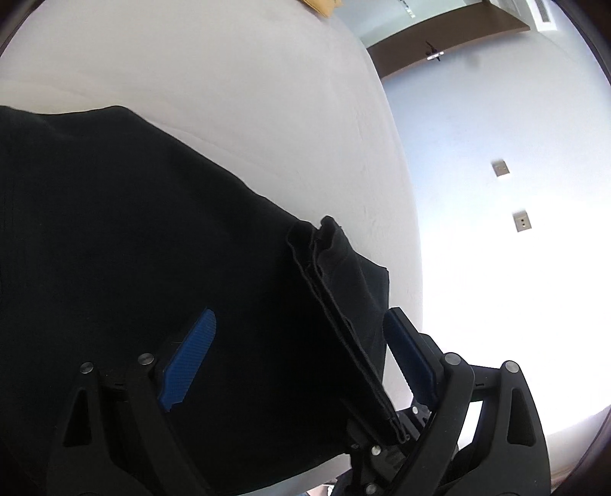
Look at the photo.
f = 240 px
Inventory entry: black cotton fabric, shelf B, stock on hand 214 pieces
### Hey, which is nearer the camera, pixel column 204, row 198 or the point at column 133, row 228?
the point at column 133, row 228

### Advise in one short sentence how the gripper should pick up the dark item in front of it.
Pinch the raised fold of the black fabric gently and lift it slowly.

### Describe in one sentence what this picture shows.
A gripper with blue pads is positioned over a piece of black fabric lying on a pale surface, with a white wall beyond it.

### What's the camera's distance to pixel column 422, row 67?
138.8 cm

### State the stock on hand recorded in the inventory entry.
The stock on hand is 214 pieces.

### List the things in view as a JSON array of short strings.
["black fabric", "pale covered surface", "black gripper with blue pads", "white wall", "two small square wall plates", "brown panel", "yellowish item at the top edge"]

